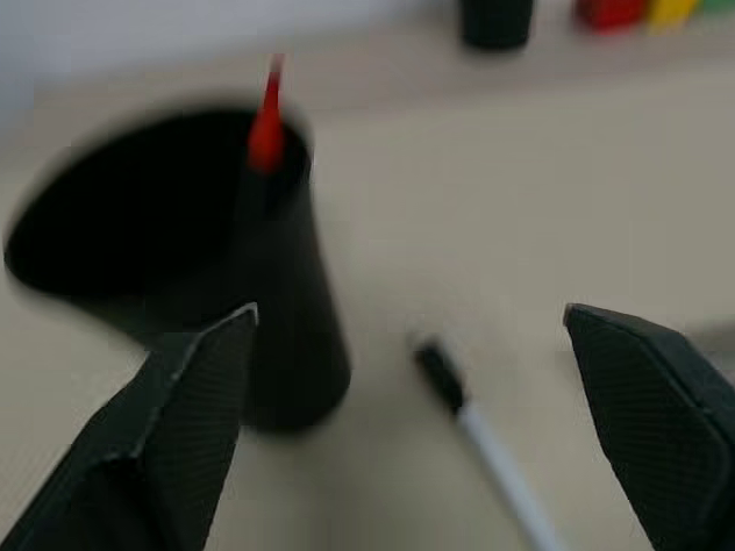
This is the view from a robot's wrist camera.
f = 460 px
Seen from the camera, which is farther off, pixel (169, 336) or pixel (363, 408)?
pixel (363, 408)

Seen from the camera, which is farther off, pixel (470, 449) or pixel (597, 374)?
pixel (470, 449)

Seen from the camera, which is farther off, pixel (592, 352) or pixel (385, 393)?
pixel (385, 393)

